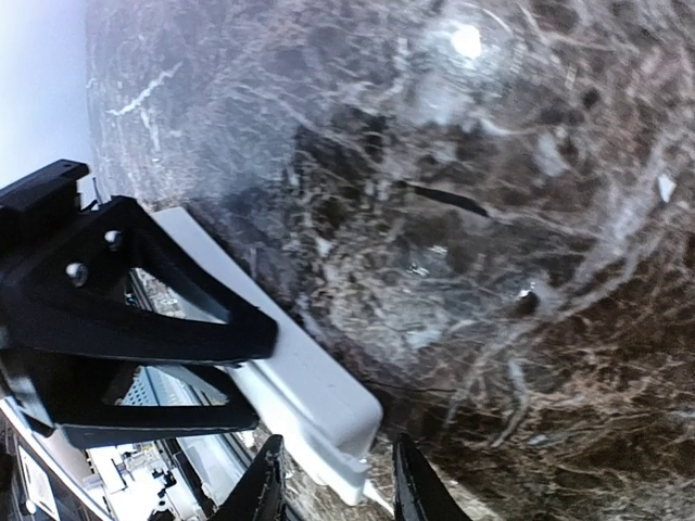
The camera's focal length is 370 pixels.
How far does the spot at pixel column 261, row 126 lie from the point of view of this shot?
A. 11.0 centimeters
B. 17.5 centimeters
A. 11.0 centimeters
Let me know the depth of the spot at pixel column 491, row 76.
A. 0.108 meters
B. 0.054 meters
B. 0.054 meters
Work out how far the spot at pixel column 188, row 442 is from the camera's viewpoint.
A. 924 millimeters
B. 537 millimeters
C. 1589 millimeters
B. 537 millimeters
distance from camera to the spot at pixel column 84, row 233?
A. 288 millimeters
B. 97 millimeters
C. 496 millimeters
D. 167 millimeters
B. 97 millimeters
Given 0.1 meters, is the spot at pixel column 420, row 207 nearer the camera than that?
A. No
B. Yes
B. Yes
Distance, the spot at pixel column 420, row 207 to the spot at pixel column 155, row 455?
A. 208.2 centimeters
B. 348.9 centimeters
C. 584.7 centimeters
B. 348.9 centimeters
